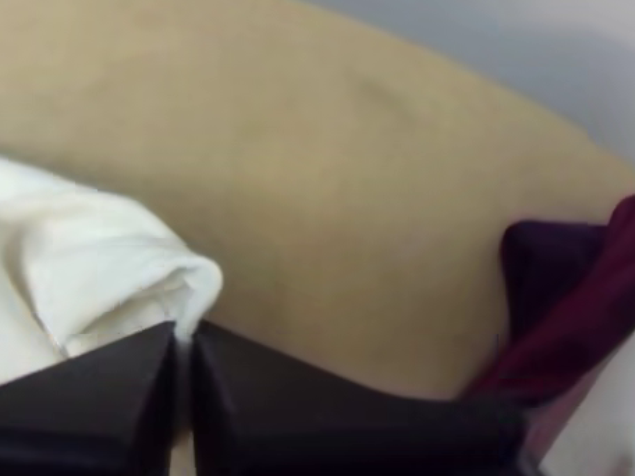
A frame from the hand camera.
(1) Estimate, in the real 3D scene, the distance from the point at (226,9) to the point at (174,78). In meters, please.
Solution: 0.047 meters.
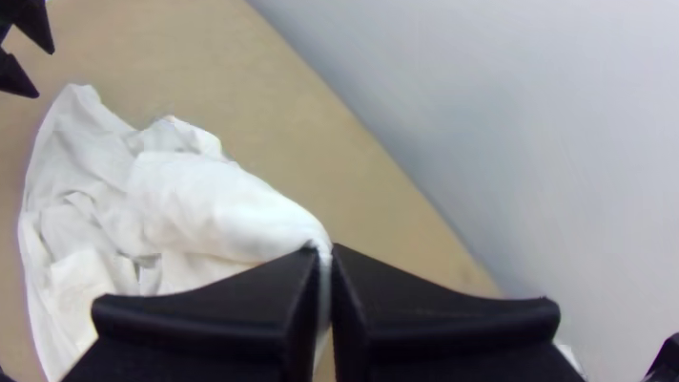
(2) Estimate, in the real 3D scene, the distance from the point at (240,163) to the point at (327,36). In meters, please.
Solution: 0.313 meters.
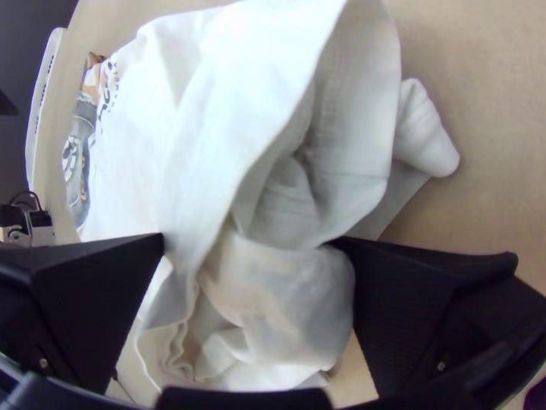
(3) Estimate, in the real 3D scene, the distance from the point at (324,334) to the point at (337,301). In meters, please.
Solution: 0.013 meters.
